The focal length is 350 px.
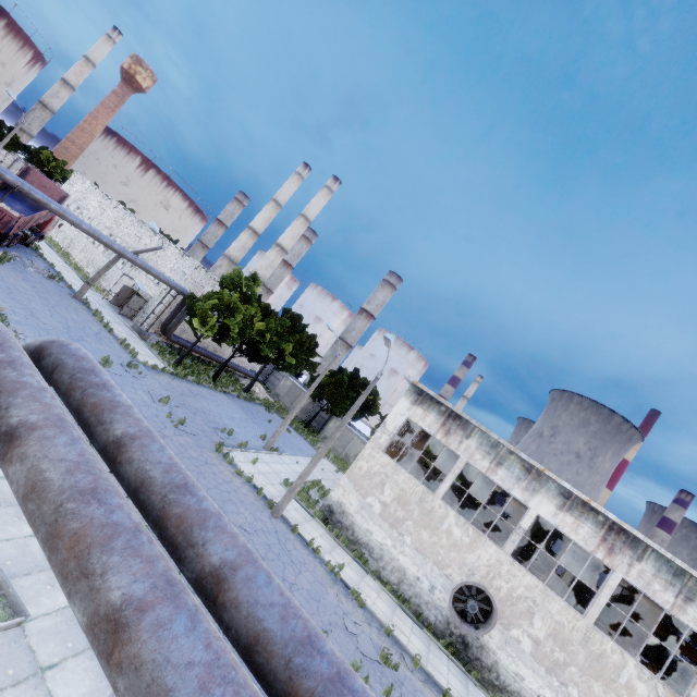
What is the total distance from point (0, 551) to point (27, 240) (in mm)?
29943

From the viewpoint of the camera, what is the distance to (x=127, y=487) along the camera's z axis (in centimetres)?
369

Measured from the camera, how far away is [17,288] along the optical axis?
20.8 meters

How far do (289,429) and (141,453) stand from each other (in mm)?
32262

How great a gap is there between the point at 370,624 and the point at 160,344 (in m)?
26.6

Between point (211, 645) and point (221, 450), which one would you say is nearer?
point (211, 645)

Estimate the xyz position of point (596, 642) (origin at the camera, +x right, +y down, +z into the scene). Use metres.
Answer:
(11.19, 13.25, 15.73)

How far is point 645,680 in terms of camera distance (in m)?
14.9

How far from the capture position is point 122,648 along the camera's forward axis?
211 cm

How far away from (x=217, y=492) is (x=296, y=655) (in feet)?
47.1

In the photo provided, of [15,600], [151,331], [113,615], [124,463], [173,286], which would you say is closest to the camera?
[113,615]

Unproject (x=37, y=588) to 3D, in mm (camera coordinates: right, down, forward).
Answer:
(-6479, 5004, 7262)

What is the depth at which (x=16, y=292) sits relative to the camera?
65.8 ft

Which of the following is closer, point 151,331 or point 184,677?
point 184,677

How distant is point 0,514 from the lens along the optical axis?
26.6 feet

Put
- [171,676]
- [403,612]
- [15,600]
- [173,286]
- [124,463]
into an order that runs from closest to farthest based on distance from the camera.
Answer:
1. [171,676]
2. [124,463]
3. [15,600]
4. [403,612]
5. [173,286]

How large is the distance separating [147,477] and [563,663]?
2136 cm

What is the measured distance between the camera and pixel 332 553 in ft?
58.4

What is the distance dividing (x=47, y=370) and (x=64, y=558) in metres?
3.16

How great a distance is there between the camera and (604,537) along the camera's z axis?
55.2 feet

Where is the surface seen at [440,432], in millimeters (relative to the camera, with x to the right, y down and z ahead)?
(5384, 4938, 20391)

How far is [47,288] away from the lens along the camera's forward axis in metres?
24.3

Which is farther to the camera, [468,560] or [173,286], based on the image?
[173,286]
